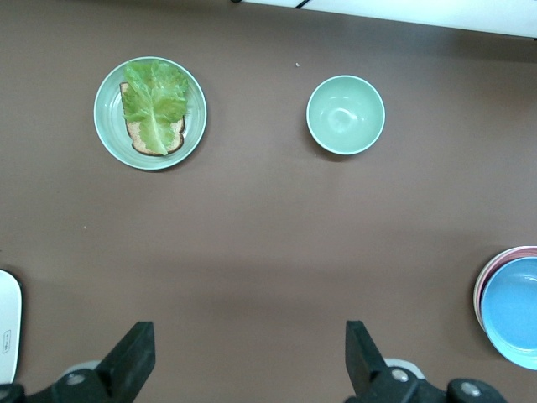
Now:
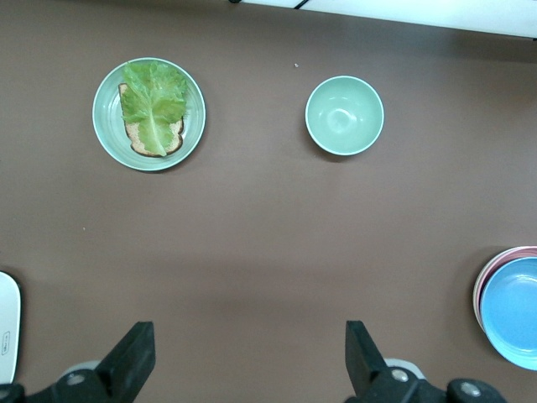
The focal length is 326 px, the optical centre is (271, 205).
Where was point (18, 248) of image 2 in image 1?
[19, 247]
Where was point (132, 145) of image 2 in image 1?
[133, 144]
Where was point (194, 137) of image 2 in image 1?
[195, 136]
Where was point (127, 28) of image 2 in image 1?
[129, 27]
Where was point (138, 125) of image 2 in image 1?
[139, 124]
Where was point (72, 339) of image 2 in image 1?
[73, 338]
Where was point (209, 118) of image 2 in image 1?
[210, 117]
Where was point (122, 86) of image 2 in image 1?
[124, 85]
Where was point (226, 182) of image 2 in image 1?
[227, 181]
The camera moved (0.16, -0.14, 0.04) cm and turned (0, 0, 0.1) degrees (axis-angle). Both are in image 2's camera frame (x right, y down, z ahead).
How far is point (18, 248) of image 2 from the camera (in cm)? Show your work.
Match in image 1: (19, 247)
Lens distortion: small
With the camera's turn undone = (19, 247) rotated by (0, 0, -0.1) degrees = (19, 247)
Shift in x = 19 − 18 = 1 px, too small to triangulate
Estimated depth ≈ 59.8 cm
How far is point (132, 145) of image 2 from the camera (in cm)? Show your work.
Match in image 1: (133, 144)
Lens distortion: small
With the camera's turn undone = (133, 144) rotated by (0, 0, -0.1) degrees = (133, 144)
Shift in x = 133 − 132 = 1 px, too small to triangulate
Estimated depth ≈ 58.2 cm
